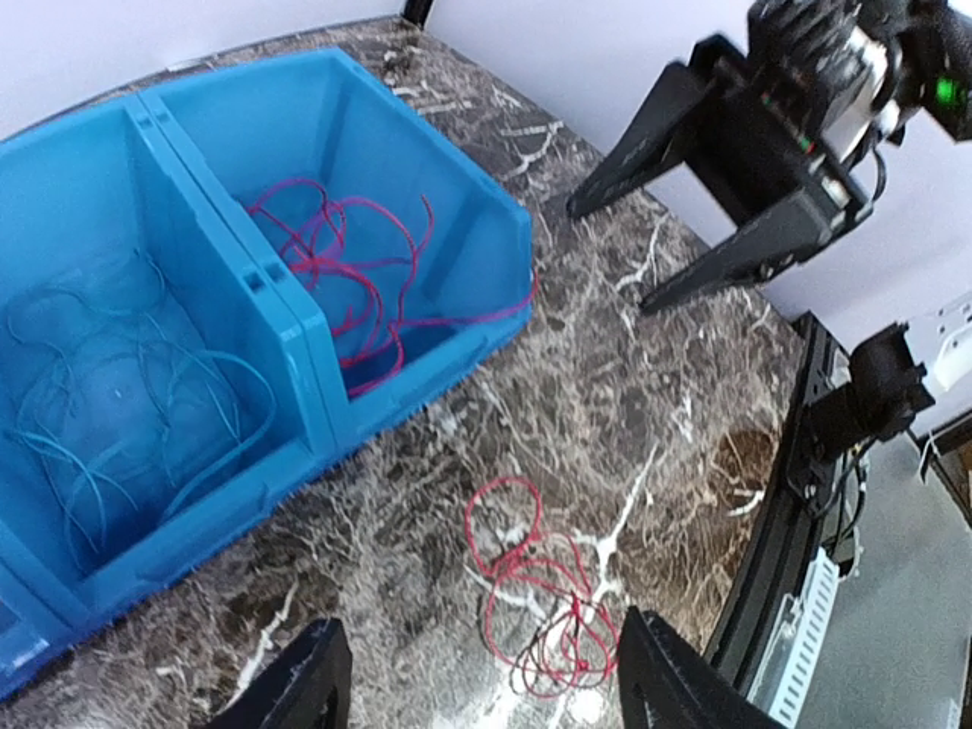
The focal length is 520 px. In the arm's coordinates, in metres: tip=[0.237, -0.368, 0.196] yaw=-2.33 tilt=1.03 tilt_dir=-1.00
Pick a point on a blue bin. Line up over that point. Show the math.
Blue bin: at (306, 114)
Going straight down, the gripper lands at: (352, 653)
Gap right in the picture ≈ -0.089 m
Gap up in the picture ≈ 0.340 m
Picture right, in the arm's axes = (cos(yaw), sin(yaw)) = (cos(-2.33), sin(-2.33)) = (-0.688, -0.725)
Picture up, in the arm's axes = (-sin(yaw), cos(yaw)) = (0.725, -0.688)
Move = gap right × picture right + gap up × picture up = -0.089 × (-0.688, -0.725) + 0.340 × (0.725, -0.688) = (0.308, -0.169) m
Target = tip + move = (0.237, -0.368) + (0.308, -0.169) = (0.545, -0.537) m
Length of the move = √(0.308² + (-0.169)²) = 0.351 m
Lined up already (within 0.02 m)? 0.351 ≥ 0.02, so no
